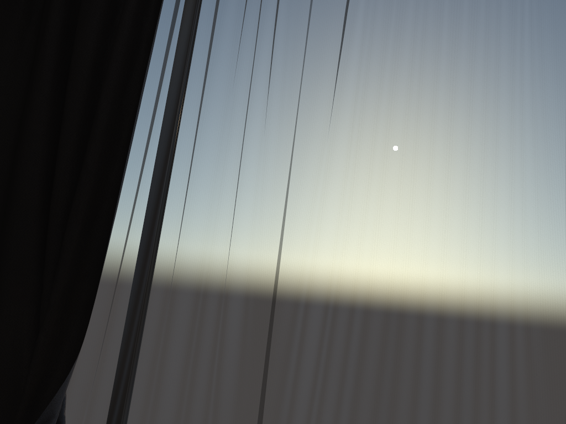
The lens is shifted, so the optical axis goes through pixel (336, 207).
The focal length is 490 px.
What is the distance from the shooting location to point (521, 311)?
1.76 metres

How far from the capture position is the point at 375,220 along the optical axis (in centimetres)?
191

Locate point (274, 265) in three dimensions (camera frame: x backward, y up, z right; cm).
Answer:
(-200, -24, -25)

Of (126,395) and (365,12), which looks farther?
(365,12)

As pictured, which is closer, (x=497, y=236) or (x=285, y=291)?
(x=497, y=236)

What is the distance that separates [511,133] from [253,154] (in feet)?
3.51

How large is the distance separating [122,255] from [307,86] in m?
1.10

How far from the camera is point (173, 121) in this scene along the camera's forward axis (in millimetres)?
2307

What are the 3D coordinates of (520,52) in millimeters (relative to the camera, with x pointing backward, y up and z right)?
(-1987, 632, 752)

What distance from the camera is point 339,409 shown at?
1848 mm

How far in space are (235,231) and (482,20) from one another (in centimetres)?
136

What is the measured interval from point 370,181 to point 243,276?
0.66 metres

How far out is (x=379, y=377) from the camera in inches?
71.9

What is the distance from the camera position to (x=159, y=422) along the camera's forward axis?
1941 millimetres

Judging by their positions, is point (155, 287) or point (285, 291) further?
point (155, 287)

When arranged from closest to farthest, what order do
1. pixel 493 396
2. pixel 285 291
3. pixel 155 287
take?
pixel 493 396 < pixel 285 291 < pixel 155 287

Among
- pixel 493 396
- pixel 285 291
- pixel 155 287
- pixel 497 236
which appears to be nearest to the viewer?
pixel 493 396

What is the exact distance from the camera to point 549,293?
5.70 ft

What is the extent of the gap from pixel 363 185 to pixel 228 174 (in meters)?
0.60

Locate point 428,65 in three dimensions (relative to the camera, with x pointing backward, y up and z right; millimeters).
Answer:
(-2059, 599, 391)

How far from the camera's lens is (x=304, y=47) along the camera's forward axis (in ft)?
7.25

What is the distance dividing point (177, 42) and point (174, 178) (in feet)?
2.23

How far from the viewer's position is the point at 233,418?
1.91 metres
